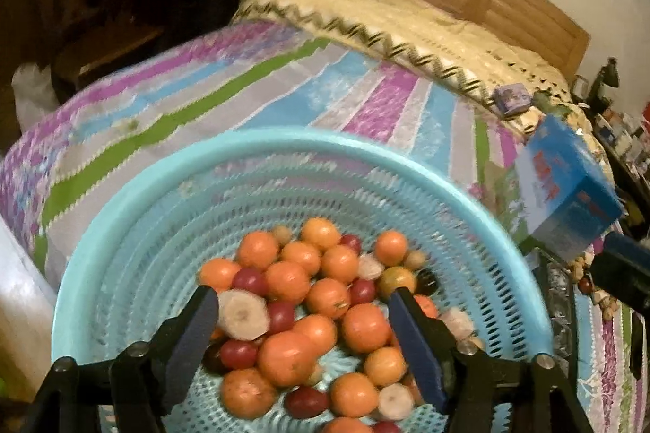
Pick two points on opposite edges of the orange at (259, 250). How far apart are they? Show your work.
Physical size ≈ 3.6 cm
Endpoints: (239, 246), (278, 254)
Size in pixels = √((278 - 239)² + (254 - 246)²) = 40 px
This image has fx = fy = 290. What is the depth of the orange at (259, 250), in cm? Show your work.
Depth = focal length × physical size / size in pixels = 290 × 3.6 / 40 = 26.1 cm
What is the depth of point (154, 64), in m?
0.51
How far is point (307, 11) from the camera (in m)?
0.73
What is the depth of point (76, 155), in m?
0.29
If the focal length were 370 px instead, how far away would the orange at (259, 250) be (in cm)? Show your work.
Depth = focal length × physical size / size in pixels = 370 × 3.6 / 40 = 33.3 cm
